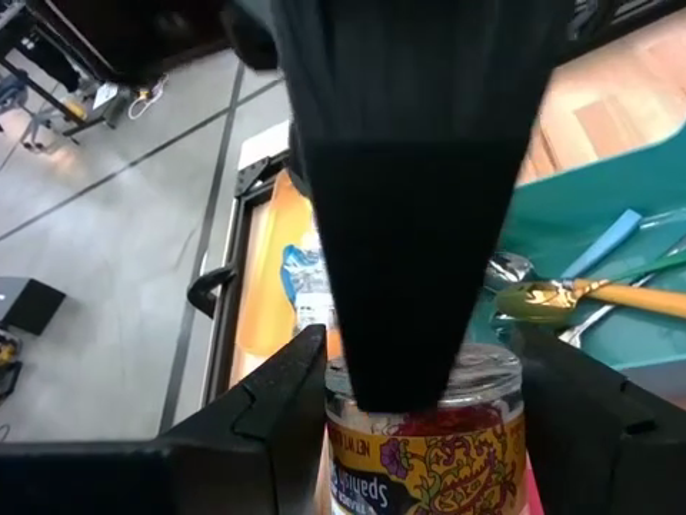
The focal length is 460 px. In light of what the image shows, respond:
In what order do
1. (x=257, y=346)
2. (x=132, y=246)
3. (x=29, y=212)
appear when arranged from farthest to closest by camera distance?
(x=29, y=212)
(x=132, y=246)
(x=257, y=346)

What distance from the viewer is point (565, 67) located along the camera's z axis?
1.732 ft

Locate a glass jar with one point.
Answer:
(412, 451)

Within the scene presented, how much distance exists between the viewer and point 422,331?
60 millimetres

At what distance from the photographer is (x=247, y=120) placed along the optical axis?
9.629 ft

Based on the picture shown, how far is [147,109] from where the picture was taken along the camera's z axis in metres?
3.969

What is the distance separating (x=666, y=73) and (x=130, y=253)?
2.816 meters

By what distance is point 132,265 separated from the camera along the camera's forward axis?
2.700m

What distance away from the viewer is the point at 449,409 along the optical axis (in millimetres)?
75

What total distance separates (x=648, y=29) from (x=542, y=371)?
581 millimetres

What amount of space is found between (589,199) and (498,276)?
0.324 feet

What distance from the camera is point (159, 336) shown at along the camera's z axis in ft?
7.218

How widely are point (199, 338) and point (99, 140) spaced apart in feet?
9.463

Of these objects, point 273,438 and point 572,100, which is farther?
point 572,100

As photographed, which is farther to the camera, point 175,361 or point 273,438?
point 175,361

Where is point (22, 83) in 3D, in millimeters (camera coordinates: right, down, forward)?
(-2665, -1446, 4015)

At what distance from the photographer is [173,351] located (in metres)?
2.095

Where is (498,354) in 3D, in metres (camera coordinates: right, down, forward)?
(0.032, 0.020, 0.093)
